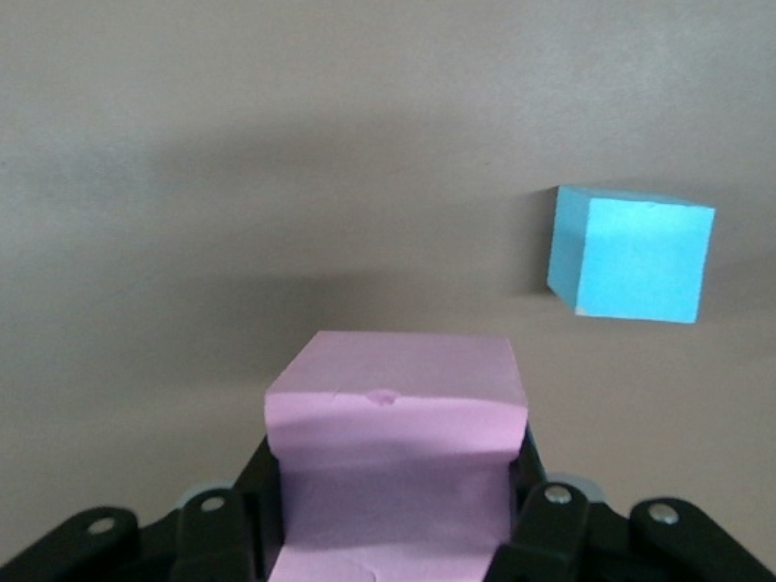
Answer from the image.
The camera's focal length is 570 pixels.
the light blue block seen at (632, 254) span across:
82 mm
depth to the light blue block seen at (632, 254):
272 mm
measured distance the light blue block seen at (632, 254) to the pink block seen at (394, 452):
183 mm
